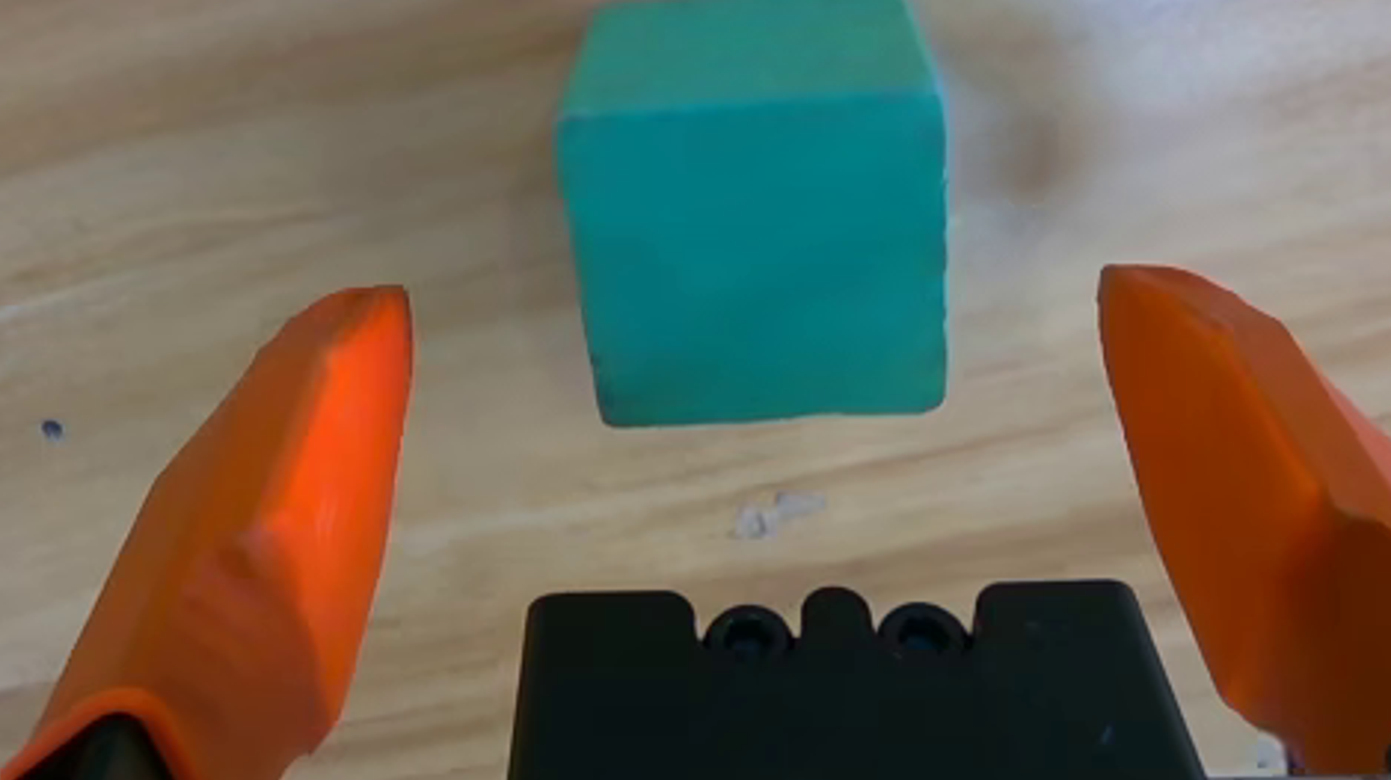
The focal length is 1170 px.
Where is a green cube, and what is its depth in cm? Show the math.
Location: (751, 134)
Edges: (568, 212), (944, 193)
Size in pixels = √((944 - 568)² + (212 - 193)²) = 376 px
Real size ≈ 4.0 cm
Distance = focal length · real size / size in pixels = 1170 · 4.0 / 376 = 12.4 cm
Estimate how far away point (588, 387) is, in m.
0.186
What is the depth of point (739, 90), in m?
0.122
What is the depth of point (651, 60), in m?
0.133
